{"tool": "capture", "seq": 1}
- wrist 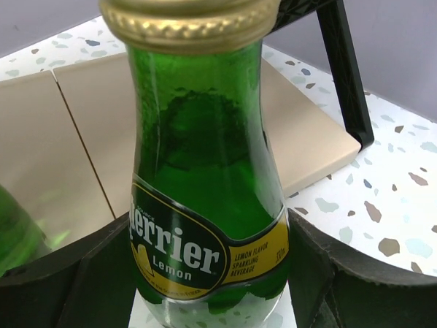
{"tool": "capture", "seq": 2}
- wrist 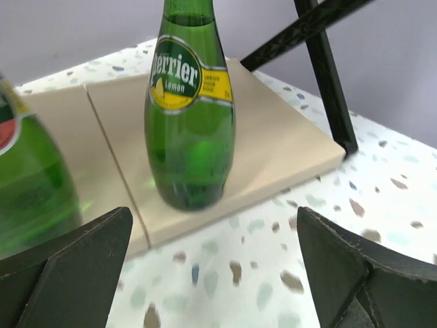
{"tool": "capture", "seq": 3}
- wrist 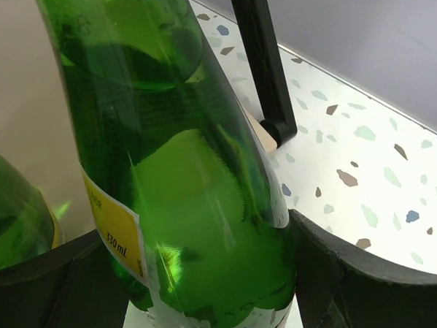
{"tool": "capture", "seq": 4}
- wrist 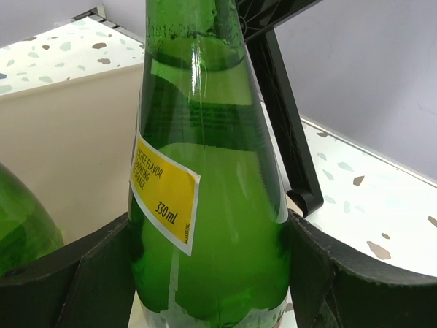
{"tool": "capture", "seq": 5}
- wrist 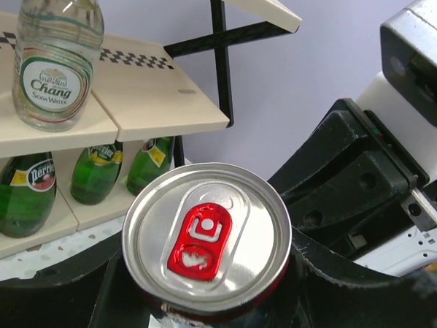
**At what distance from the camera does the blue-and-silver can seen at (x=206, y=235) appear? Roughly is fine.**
88 mm

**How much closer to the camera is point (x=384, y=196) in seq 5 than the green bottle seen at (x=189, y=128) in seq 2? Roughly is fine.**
60 mm

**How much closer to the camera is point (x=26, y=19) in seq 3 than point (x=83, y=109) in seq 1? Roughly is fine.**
52 mm

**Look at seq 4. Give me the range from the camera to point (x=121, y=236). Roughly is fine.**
111 mm

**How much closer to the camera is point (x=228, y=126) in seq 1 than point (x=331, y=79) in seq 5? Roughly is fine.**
542 mm

